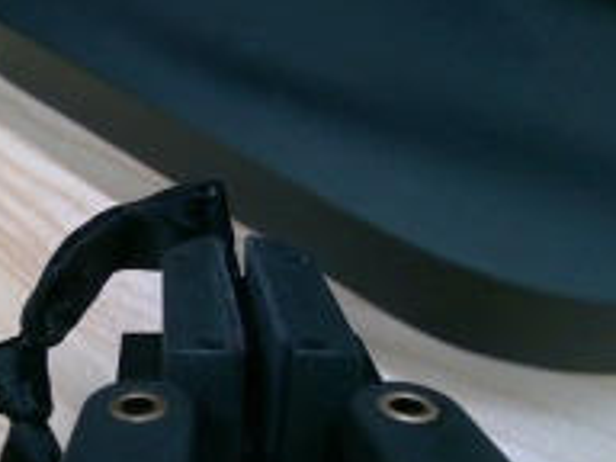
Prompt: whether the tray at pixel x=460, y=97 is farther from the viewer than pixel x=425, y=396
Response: Yep

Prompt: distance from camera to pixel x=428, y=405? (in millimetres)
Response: 74 millimetres

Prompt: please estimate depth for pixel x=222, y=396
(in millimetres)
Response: 78 millimetres

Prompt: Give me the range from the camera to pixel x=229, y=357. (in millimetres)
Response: 77 millimetres

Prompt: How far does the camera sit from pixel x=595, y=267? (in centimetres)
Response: 18.6 centimetres

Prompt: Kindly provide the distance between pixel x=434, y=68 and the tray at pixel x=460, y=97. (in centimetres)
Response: 1.4 centimetres

